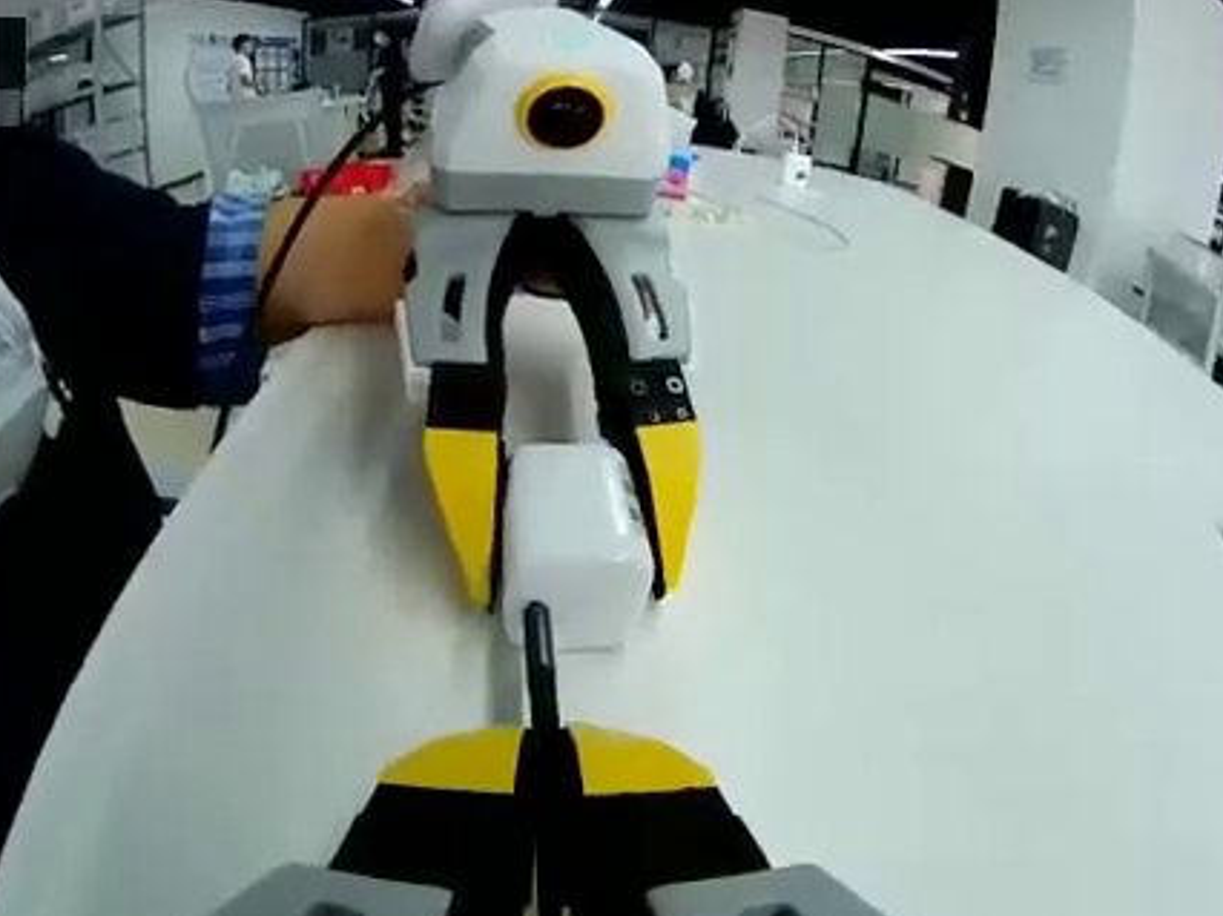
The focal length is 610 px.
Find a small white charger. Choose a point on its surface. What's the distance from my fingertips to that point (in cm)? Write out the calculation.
Where the fingertips would meet: at (598, 711), depth ≈ 12.8 cm
Small white charger: at (575, 538), depth ≈ 14.6 cm
Forward = object depth − fingertip depth = 14.6 − 12.8 = 1.8 cm
Right of the fingertips ≈ -0.5 cm
Down from the fingertips ≈ -3.7 cm
Distance = √(forward² + right² + down²) = √(1.8² + (-0.5)² + (-3.7)²) = 4.1 cm
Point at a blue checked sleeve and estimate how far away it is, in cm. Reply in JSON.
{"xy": [231, 354], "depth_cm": 31.0}
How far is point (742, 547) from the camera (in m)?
0.195
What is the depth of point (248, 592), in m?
0.165
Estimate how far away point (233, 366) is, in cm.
31.4
